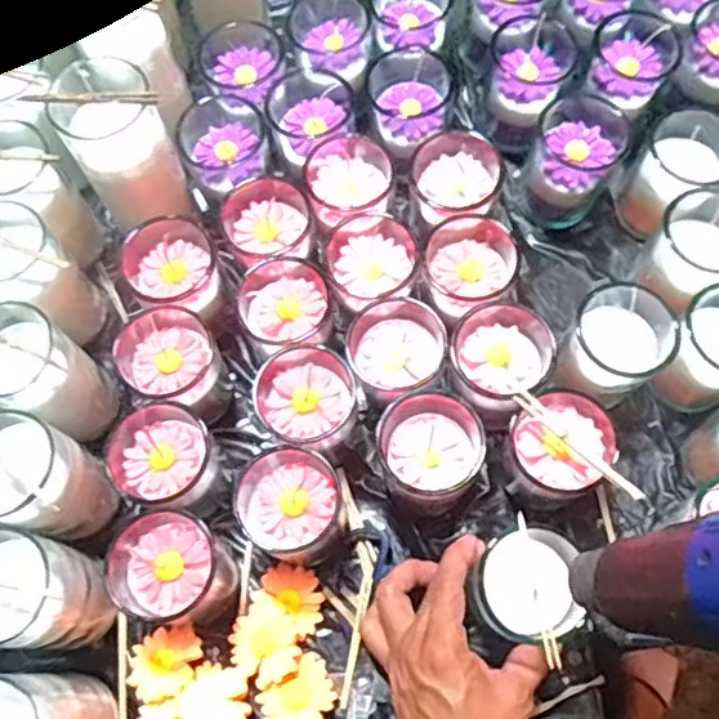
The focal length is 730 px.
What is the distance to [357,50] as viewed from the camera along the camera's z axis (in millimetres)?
631

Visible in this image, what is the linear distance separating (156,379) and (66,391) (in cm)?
6.3

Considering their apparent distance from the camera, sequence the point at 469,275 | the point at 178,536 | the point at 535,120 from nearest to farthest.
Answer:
the point at 178,536 → the point at 469,275 → the point at 535,120

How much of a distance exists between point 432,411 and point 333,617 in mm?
165

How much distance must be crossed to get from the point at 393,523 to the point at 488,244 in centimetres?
22.7

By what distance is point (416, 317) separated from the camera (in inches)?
21.97

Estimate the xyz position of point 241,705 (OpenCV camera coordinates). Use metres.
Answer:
(-0.081, 0.237, 0.496)

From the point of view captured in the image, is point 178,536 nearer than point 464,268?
Yes

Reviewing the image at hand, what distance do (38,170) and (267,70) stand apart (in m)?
0.212

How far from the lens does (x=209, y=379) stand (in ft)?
1.816

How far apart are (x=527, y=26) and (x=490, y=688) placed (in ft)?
1.716

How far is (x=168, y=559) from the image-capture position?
0.481 m

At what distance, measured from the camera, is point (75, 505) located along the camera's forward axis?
536 millimetres

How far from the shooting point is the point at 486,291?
1.772ft

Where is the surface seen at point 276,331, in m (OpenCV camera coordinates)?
(-0.063, -0.021, 0.548)

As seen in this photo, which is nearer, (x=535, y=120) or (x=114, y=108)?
(x=114, y=108)

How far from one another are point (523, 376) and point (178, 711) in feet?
1.072

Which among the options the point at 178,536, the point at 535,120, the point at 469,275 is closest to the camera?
the point at 178,536

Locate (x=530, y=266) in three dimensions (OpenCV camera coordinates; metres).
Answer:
(0.147, -0.081, 0.626)

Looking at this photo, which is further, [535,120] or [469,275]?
[535,120]

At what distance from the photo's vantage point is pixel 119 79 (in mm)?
512

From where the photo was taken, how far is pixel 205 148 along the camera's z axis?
60.3 cm

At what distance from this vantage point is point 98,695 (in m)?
0.490
